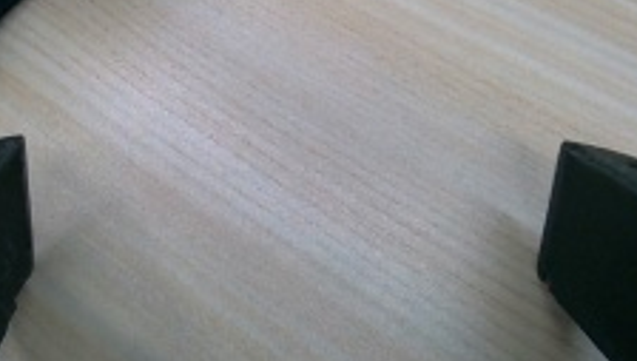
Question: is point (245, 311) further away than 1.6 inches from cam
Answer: yes

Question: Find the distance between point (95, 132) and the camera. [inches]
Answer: about 4.3 inches

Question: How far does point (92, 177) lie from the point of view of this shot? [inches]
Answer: about 4.2 inches

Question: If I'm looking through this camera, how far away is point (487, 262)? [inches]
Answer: about 4.4 inches

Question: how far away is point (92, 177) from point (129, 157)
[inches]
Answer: about 0.3 inches

